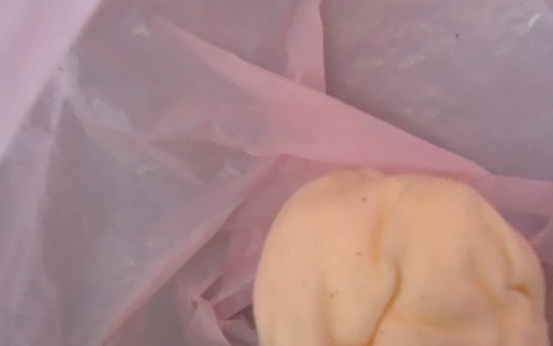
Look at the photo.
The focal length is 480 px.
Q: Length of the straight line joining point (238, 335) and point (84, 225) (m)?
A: approximately 0.082 m
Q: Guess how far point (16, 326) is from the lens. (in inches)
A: approximately 7.7 in
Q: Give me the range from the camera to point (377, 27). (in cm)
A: approximately 18.2 cm
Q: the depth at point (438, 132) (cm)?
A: approximately 15.6 cm
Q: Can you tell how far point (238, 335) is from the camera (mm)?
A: approximately 155 mm
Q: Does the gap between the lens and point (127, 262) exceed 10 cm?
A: yes
